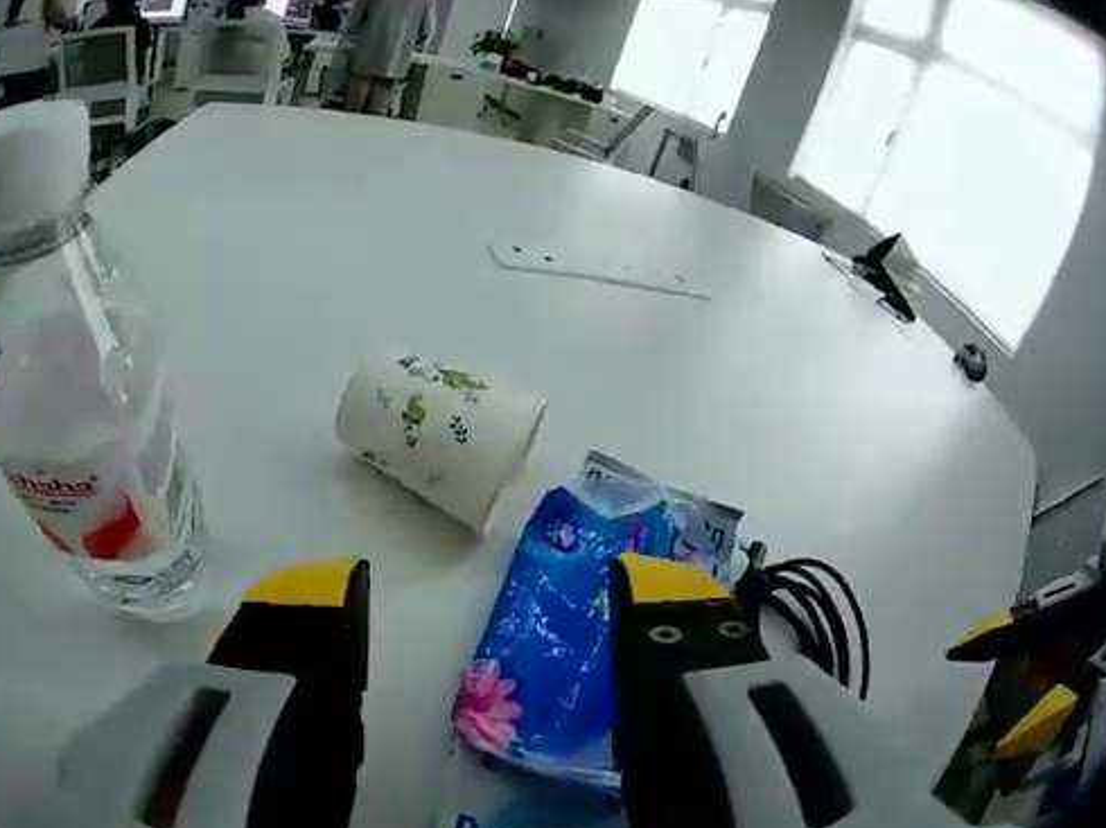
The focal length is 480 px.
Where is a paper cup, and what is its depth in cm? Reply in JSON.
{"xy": [427, 423], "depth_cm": 19.3}
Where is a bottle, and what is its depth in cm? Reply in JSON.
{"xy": [107, 461], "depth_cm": 7.8}
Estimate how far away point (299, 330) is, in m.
0.296
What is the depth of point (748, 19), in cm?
262.1
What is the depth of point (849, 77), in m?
1.916
